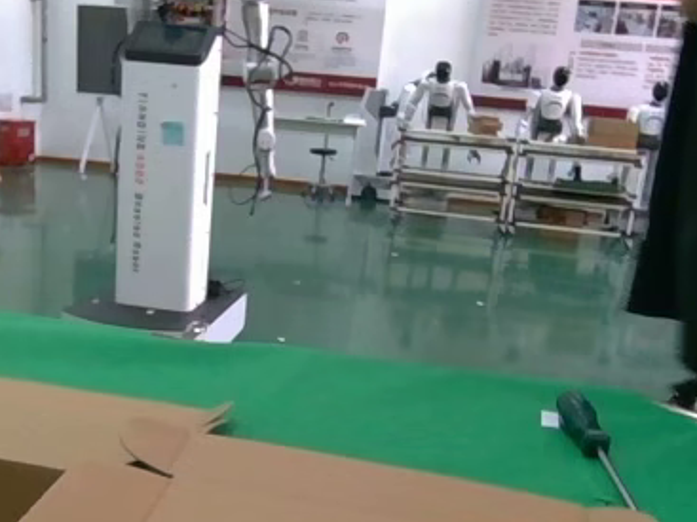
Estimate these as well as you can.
i need the depth for the screwdriver @ column 589, row 441
Answer in feet. Answer in a sentence.
Answer:
Its depth is about 2.1 ft.
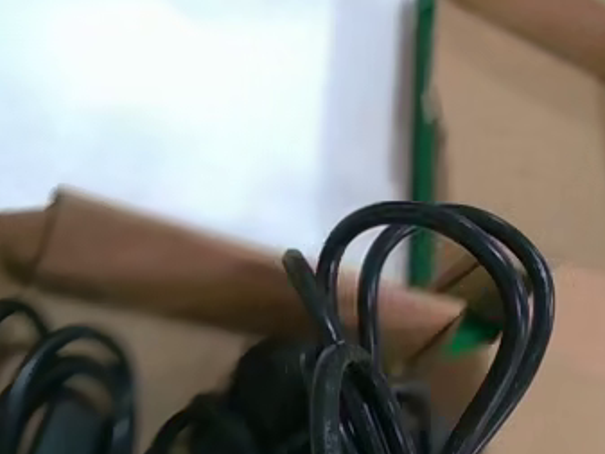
i need the depth for the box @ column 113, row 243
Answer in feet. Answer in a sentence.
Answer:
Its depth is about 0.9 ft.
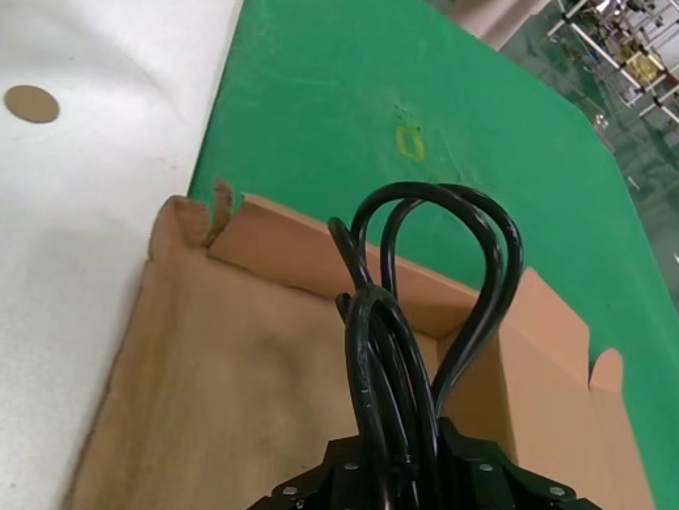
i need the depth for the point at column 616, row 105
Answer in feet. Answer in a sentence.
Answer:
Its depth is about 12.0 ft.
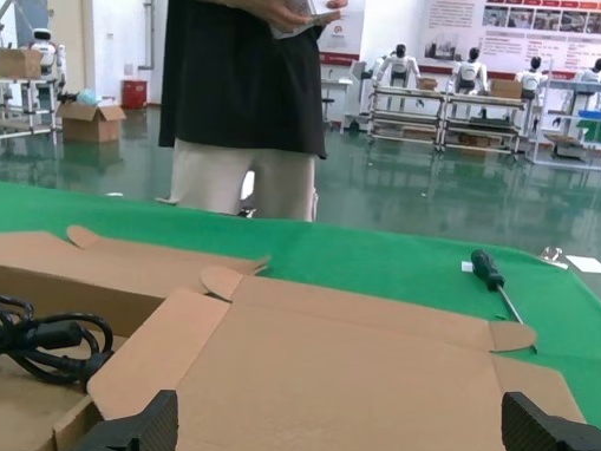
i need the depth for the person @ column 249, row 66
Answer in feet. Answer in a sentence.
Answer:
Its depth is about 2.9 ft.
